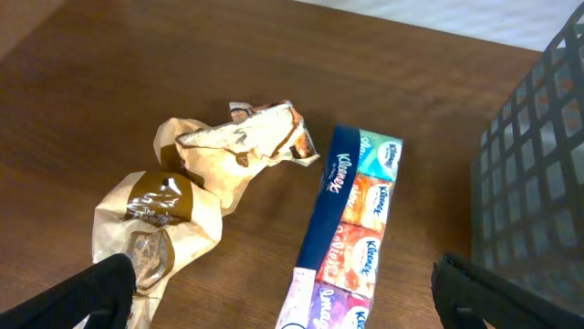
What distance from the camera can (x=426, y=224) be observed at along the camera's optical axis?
0.33 metres

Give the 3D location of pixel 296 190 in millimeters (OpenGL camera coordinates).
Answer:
(4, -29, -342)

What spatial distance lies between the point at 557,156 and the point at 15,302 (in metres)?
0.46

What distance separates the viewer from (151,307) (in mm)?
270

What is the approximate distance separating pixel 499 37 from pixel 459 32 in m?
0.06

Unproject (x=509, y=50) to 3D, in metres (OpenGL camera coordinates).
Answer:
(0.351, 0.185, -0.474)

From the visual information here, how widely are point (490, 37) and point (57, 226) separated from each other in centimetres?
65.4

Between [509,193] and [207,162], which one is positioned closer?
[509,193]

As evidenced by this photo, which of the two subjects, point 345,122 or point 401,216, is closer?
point 401,216

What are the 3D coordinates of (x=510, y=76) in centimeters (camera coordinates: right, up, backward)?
(33.1, 13.5, -44.6)

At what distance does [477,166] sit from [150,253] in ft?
1.16

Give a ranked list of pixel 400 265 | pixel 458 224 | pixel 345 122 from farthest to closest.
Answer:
pixel 345 122, pixel 458 224, pixel 400 265

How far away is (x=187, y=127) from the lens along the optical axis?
1.090 feet

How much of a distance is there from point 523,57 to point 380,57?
232 millimetres

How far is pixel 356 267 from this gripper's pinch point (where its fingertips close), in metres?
0.16

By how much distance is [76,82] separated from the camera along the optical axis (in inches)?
16.16

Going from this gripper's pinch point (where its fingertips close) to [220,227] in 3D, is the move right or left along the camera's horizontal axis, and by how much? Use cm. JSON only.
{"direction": "left", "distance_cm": 6.3}

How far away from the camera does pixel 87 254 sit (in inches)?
11.75

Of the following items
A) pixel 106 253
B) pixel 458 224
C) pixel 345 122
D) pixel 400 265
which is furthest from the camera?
pixel 345 122

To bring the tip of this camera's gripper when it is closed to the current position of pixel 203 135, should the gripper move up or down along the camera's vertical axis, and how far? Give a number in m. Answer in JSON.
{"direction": "up", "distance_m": 0.063}

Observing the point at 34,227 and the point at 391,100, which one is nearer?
the point at 34,227

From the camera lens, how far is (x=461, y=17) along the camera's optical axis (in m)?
0.46

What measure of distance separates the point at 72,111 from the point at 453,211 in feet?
1.61

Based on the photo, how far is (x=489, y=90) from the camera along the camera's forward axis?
43.0 cm

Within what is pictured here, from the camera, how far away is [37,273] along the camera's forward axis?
11.35 inches

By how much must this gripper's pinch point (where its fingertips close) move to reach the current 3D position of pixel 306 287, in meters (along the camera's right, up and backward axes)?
(0.012, -0.063, -0.139)

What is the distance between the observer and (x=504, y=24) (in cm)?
45.3
